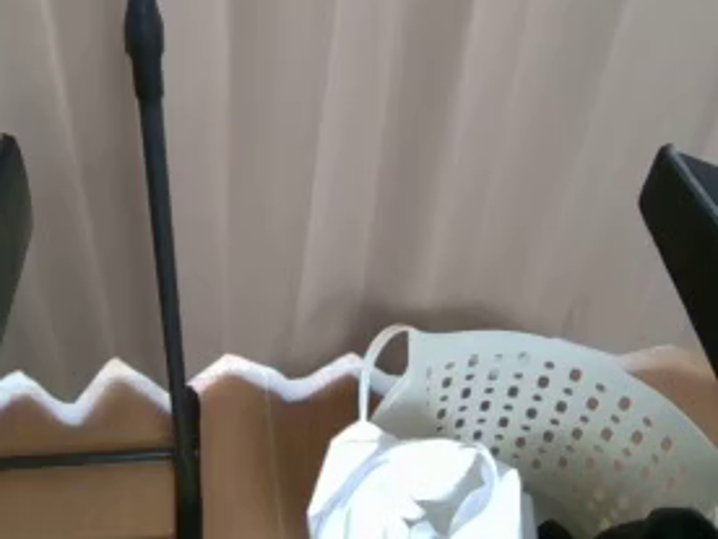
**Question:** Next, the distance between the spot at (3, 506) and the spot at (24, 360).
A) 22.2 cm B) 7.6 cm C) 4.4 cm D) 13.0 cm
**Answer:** A

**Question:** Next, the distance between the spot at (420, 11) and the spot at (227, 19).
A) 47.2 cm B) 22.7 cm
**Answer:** B

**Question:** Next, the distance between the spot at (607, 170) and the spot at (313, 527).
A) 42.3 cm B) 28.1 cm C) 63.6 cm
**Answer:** C

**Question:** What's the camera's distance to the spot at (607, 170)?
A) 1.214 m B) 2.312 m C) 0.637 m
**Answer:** A

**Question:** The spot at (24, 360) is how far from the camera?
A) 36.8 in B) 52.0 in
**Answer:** B

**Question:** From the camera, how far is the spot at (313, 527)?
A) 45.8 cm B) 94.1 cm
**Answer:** B

